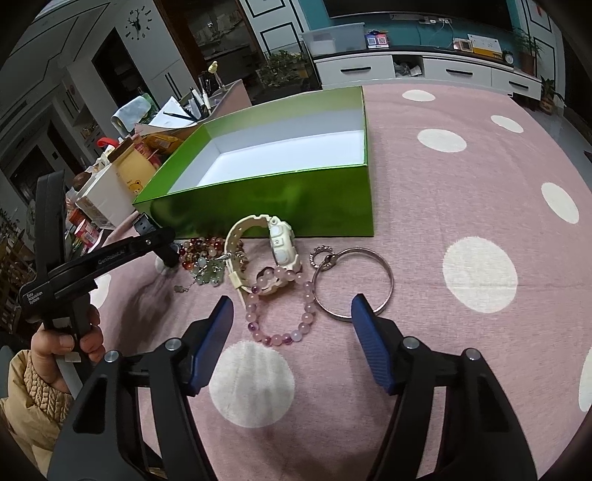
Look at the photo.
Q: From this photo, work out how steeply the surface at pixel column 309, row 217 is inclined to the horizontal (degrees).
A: Approx. 88°
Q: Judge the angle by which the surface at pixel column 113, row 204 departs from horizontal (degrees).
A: Approx. 89°
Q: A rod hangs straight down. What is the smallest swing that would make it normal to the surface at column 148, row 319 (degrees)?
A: Approx. 0°
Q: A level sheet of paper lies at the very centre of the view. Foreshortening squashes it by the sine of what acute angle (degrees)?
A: Approx. 49°
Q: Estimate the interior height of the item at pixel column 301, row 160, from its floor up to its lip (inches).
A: Approx. 2.8 inches
